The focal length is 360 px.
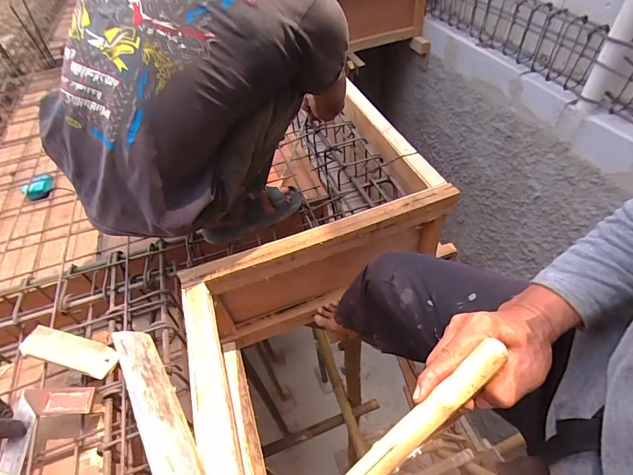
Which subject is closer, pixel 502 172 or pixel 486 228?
pixel 502 172

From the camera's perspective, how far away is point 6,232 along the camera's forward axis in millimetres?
1026

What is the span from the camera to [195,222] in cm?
62.8

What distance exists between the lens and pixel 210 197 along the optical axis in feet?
2.03

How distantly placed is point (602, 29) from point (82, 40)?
6.299 feet

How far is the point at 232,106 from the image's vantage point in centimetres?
54.5

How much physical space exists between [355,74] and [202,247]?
1.88 m

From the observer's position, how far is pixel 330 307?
3.157 ft

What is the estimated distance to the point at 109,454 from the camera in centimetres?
58.9

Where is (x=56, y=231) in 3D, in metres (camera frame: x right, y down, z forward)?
(-0.732, -0.017, 1.009)

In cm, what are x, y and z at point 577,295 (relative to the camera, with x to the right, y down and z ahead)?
(24.4, 5.5, 33.4)

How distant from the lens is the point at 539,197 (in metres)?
1.92

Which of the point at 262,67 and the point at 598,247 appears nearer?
the point at 598,247

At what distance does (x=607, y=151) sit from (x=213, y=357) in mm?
1781

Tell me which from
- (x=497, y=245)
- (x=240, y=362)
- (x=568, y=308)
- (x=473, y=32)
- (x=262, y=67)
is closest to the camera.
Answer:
(x=568, y=308)

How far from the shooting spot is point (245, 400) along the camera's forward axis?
832 millimetres

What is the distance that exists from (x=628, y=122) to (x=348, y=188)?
117.1cm

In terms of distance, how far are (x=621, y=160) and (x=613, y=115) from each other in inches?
7.46

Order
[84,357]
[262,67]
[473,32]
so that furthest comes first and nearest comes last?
[473,32]
[84,357]
[262,67]

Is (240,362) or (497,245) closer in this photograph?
(240,362)

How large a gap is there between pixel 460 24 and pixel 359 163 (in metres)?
1.97

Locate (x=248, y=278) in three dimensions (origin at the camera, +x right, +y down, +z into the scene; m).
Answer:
(-0.146, 0.089, 0.771)

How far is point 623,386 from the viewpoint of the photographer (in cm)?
24.8
